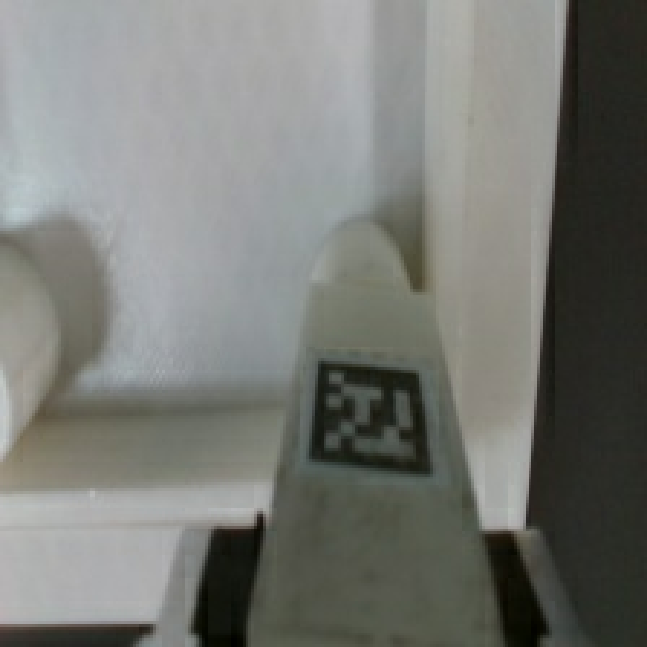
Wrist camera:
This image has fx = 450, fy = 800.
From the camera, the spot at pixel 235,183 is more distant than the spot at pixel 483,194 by three centimetres.
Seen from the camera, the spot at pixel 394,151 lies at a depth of thirteen centimetres.
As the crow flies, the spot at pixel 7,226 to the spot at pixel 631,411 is twenty centimetres.
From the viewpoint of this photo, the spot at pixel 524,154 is eleven centimetres away.
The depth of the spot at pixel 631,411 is fifteen centimetres.
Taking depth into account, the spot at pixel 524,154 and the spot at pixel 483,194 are one centimetre apart.
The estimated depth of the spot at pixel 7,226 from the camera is fourteen centimetres.
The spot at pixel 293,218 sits fourteen centimetres from the camera.
